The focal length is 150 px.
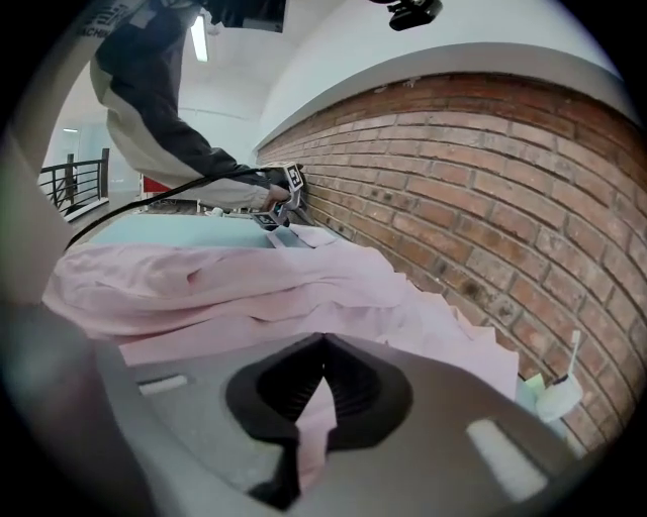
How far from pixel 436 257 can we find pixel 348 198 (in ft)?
1.354

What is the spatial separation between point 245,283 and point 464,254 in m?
0.451

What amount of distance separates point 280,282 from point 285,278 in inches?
0.48

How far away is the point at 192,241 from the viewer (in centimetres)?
29.7

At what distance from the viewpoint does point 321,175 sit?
77.7cm

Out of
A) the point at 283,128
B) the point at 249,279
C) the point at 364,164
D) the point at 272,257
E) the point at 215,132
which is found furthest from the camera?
the point at 215,132

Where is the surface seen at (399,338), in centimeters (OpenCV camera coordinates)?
(11.2, 12.2, 20.0)

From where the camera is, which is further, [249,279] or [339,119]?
[339,119]

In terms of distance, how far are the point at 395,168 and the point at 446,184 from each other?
0.177m

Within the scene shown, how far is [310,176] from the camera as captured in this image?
874 mm

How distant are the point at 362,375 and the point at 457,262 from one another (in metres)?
0.385

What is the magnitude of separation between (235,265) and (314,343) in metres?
0.191

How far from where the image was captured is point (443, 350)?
0.194 meters

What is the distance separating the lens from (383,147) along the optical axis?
1.507 feet

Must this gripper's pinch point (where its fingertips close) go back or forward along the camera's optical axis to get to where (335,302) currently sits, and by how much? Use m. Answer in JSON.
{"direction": "forward", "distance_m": 0.119}

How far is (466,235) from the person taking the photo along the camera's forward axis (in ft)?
0.923

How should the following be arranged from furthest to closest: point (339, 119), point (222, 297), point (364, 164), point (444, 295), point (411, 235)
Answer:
point (339, 119) → point (364, 164) → point (411, 235) → point (444, 295) → point (222, 297)

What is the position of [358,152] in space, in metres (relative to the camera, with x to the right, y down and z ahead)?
(0.140, -0.440, 0.559)

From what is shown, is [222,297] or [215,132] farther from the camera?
[215,132]

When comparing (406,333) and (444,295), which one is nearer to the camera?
(406,333)

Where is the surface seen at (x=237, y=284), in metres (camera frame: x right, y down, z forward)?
(-0.121, 0.036, 0.192)

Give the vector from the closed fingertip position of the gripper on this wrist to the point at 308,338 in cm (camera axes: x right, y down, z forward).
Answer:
(-0.4, 0.1, -1.3)

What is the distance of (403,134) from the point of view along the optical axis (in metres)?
0.390

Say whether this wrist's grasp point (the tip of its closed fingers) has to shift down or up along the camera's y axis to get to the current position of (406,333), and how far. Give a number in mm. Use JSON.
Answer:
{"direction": "down", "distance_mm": 68}

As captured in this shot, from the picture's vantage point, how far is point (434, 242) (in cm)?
34.8

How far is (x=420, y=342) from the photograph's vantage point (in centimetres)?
19.8

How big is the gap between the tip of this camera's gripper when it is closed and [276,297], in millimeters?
111
